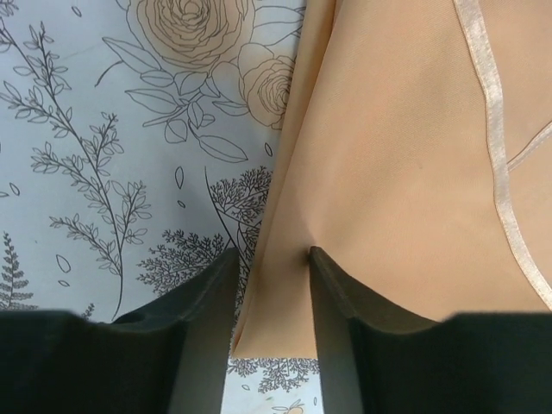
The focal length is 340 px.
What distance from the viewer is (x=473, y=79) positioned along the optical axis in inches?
5.65

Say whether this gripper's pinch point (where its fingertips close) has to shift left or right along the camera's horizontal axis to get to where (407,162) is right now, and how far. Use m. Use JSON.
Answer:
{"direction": "right", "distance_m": 0.060}

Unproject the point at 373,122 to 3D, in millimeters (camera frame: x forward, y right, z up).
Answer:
(141, 40, 37)

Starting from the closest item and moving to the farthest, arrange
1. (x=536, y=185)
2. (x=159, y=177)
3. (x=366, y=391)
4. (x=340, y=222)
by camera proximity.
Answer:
(x=366, y=391) → (x=159, y=177) → (x=340, y=222) → (x=536, y=185)

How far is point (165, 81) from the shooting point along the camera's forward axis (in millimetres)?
121

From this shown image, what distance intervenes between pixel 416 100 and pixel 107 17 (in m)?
0.120

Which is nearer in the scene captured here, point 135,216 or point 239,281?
point 135,216

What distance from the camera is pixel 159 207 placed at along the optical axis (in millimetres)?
137

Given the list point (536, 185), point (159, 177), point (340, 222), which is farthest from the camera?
point (536, 185)

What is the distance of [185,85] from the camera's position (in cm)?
12.3

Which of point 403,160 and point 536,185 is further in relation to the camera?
point 536,185

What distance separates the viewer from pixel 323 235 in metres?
0.154

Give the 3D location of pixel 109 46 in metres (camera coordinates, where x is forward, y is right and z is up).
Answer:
(0.113, -0.056, 0.055)

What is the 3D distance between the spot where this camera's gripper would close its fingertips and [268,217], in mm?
17

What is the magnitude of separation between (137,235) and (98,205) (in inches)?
0.75

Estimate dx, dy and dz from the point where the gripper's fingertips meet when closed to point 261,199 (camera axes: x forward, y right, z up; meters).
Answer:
(-0.003, -0.005, 0.024)

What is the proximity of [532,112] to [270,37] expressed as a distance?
0.428 feet

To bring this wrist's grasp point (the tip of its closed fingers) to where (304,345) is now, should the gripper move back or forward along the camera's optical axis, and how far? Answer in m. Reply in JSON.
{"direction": "forward", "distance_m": 0.027}

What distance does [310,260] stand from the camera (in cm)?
14.3

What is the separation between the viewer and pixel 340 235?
0.512 feet

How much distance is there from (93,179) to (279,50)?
85 millimetres

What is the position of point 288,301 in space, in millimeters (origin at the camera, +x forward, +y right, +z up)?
(162, 6, -43)

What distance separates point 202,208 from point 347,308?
81 mm

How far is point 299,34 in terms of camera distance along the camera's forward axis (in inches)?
4.92

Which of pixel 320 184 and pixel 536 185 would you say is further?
pixel 536 185

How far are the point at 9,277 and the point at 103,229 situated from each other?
4.2cm

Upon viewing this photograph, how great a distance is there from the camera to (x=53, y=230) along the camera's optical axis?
131 millimetres
